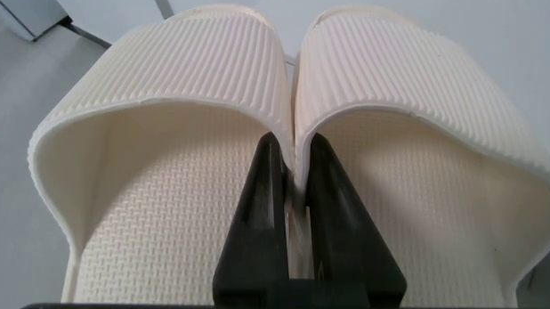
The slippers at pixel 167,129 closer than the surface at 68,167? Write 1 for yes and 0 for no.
0

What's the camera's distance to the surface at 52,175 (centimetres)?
about 15.1 cm

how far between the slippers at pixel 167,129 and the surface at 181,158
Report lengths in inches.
about 0.9 in

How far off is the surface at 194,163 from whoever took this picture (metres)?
about 0.201 m

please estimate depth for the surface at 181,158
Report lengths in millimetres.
about 202 mm

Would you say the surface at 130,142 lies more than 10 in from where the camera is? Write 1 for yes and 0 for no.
0

